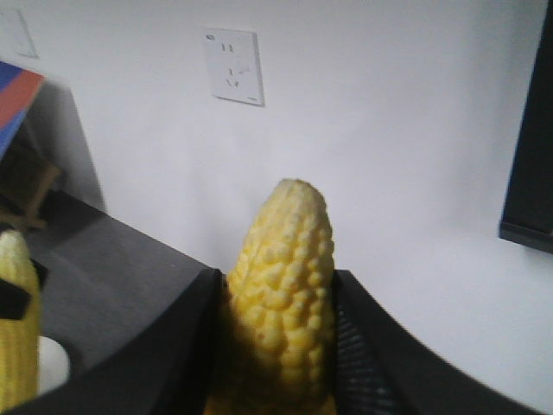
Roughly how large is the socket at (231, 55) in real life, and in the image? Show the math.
Real size ≈ 9.2 cm
Edge pixels: (228, 29), (237, 101)
Size in pixels = √((237 - 228)² + (101 - 29)²) = 73 px
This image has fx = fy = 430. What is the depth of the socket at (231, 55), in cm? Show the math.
Depth = focal length · real size / size in pixels = 430 · 9.2 / 73 = 54.2 cm
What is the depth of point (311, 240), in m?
0.100
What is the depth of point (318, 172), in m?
0.549
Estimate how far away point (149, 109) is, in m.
0.721
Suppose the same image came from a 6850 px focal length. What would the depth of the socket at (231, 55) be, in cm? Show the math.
Depth = focal length · real size / size in pixels = 6850 · 9.2 / 73 = 863.3 cm
